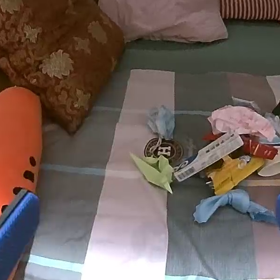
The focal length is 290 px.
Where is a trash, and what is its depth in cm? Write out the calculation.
Position in the image: (230, 147)
Opposite edges: (173, 177), (239, 136)
Size in the image = sqrt((239 - 173)^2 + (177 - 136)^2) = 78 px
Physical size ≈ 14.0 cm
Depth = focal length * physical size / size in the image = 290 * 14.0 / 78 = 52.1 cm
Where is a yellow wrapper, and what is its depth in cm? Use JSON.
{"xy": [230, 178], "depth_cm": 49.3}
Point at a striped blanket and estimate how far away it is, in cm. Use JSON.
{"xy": [131, 232], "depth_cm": 46.0}
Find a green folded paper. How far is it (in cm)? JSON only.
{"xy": [157, 168], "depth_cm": 54.9}
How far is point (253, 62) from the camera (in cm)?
90.0
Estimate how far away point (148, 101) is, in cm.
75.0
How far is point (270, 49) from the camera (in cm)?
97.1
